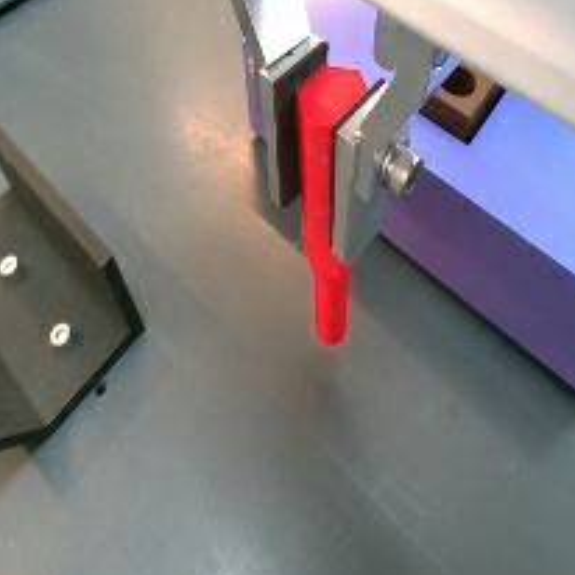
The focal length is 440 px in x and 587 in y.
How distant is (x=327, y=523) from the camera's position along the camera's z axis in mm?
187

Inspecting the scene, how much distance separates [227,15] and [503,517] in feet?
1.066

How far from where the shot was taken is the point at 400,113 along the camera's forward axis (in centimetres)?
10.6

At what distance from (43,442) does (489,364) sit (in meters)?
0.220

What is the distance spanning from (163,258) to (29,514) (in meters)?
0.114

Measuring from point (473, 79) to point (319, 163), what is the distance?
5.04 inches

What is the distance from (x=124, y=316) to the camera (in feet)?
0.706

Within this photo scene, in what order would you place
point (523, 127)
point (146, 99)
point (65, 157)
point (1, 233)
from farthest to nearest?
point (146, 99) → point (65, 157) → point (1, 233) → point (523, 127)

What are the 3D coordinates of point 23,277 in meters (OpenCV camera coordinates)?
(-0.144, -0.004, 0.240)

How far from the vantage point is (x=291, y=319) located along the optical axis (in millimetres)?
231

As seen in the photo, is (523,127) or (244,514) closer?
(244,514)

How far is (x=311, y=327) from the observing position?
0.229 meters

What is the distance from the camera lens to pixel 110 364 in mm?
221

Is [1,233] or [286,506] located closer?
[286,506]

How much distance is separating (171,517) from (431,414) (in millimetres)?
125

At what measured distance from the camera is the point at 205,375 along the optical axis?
8.63 inches

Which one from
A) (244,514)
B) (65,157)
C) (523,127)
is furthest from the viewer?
(65,157)

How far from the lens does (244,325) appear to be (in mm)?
231

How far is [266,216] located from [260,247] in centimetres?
1.8

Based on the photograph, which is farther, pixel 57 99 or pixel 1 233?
pixel 57 99

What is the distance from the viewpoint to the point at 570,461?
0.195 m

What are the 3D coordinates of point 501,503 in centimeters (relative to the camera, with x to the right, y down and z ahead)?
(9.5, 7.2, 18.8)

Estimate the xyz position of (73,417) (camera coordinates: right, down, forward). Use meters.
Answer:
(-0.104, 0.047, 0.212)
